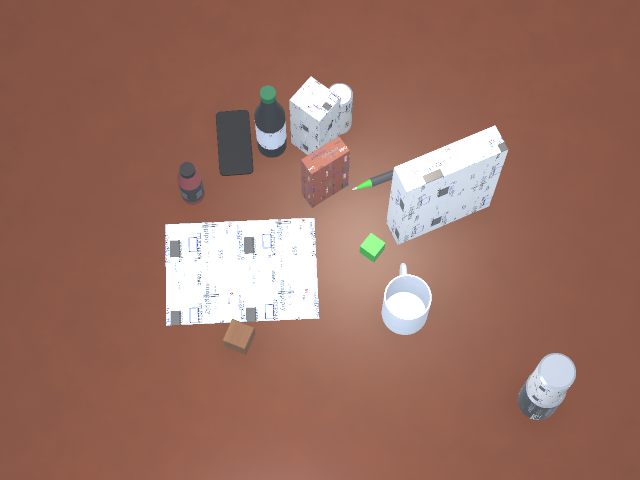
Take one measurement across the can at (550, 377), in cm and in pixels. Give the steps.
Physical span ≈ 6.2 cm
Endpoints: (536, 368), (567, 389)
Span in pixels = sqrt((567 - 536)^2 + (389 - 368)^2) = 37 px
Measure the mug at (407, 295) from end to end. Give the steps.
Physical span ≈ 11.5 cm
Endpoints: (397, 333), (413, 276)
Span in pixels = sqrt((413 - 397)^2 + (333 - 276)^2) = 59 px
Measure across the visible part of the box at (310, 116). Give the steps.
Physical span ≈ 9.5 cm
Endpoints: (290, 116), (339, 116)
Span in pixels = 339 - 290 = 49 px
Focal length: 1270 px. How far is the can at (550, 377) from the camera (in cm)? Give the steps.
Depth = focal length * physical span / span in pixels = 1270 * 6.2 / 37 = 212.8 cm
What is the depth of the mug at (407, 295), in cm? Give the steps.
Depth = focal length * physical span / span in pixels = 1270 * 11.5 / 59 = 247.5 cm
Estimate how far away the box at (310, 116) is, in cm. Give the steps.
Depth = focal length * physical span / span in pixels = 1270 * 9.5 / 49 = 246.2 cm
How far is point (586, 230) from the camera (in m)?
2.523
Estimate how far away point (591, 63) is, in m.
2.653
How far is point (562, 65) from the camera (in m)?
2.652
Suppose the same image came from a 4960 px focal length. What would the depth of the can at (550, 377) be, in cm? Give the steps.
Depth = focal length * physical span / span in pixels = 4960 * 6.2 / 37 = 831.1 cm
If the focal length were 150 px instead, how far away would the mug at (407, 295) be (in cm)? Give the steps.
Depth = focal length * physical span / span in pixels = 150 * 11.5 / 59 = 29.2 cm
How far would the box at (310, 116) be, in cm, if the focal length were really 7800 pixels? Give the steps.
Depth = focal length * physical span / span in pixels = 7800 * 9.5 / 49 = 1512.2 cm
